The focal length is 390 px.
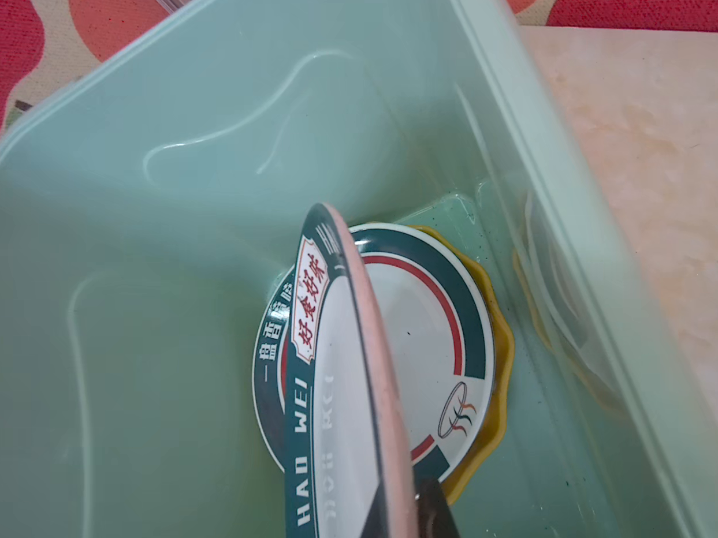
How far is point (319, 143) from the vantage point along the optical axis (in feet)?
0.81

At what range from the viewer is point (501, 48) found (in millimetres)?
104

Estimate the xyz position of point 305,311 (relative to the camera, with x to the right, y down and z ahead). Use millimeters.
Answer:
(-25, 20, 197)

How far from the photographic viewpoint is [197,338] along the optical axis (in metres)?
0.29

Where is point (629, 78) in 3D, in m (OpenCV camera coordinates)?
(0.204, -0.134, 0.271)

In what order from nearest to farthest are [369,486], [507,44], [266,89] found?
1. [507,44]
2. [369,486]
3. [266,89]

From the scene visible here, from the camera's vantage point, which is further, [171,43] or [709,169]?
[709,169]

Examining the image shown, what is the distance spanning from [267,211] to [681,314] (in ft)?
0.93

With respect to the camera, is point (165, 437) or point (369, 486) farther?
point (165, 437)

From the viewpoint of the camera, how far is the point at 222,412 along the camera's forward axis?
0.927ft

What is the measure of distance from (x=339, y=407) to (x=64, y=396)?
0.14 m

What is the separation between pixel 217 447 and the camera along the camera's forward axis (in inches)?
10.58

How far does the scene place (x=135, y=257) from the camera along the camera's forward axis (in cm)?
26.6

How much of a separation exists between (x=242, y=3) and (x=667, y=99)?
0.28 metres

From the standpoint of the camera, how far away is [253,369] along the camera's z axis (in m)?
0.30

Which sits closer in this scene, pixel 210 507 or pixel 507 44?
pixel 507 44

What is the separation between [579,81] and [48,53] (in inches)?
19.48

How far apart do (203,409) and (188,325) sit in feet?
0.18

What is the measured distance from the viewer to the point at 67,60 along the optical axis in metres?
0.44

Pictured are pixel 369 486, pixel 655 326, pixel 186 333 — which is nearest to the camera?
pixel 655 326

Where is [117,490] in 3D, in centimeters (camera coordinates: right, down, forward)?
(-12.1, 10.6, 21.2)

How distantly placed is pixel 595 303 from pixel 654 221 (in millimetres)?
221

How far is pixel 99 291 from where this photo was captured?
24.2 cm
